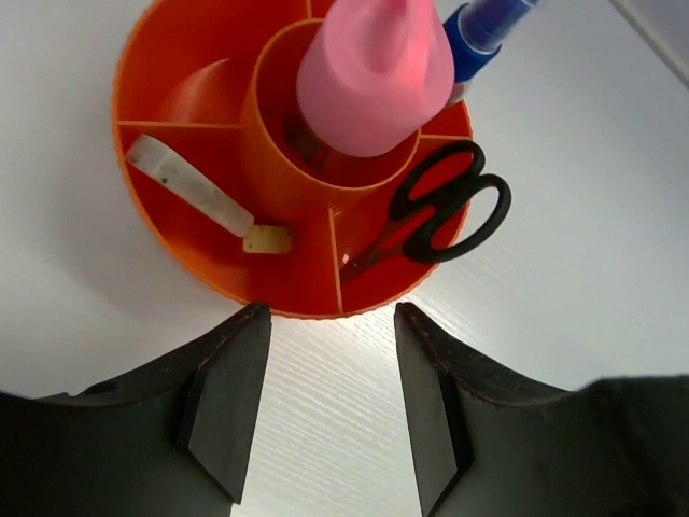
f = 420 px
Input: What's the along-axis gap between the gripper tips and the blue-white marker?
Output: Still 6.5 centimetres.
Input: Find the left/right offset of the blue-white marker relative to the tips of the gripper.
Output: Around 4.9 centimetres right.
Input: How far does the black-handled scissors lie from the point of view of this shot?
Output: The camera is 17.3 centimetres from the black-handled scissors.
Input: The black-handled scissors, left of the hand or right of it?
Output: Right.
